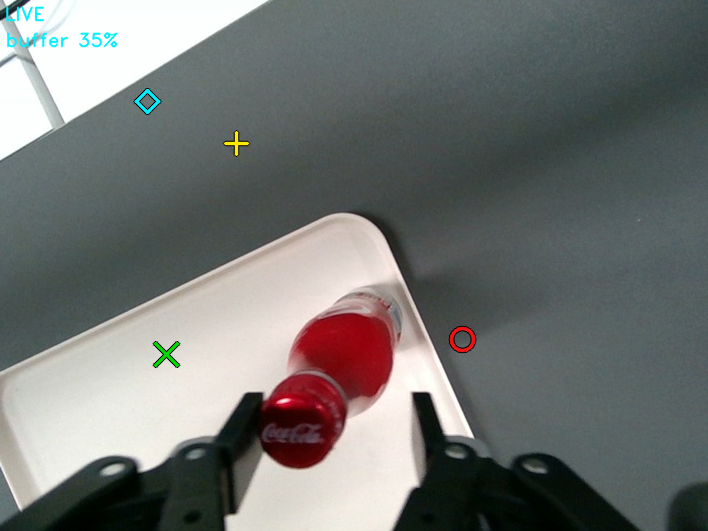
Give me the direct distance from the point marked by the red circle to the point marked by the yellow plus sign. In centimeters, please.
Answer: ~22.2 cm.
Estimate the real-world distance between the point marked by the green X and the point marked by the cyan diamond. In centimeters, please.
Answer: ~19.8 cm.
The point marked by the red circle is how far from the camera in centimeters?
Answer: ~30.7 cm.
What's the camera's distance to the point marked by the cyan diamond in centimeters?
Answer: ~32.7 cm.
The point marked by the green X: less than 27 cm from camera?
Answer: No.
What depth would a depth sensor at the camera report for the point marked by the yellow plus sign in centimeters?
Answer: ~32.0 cm.
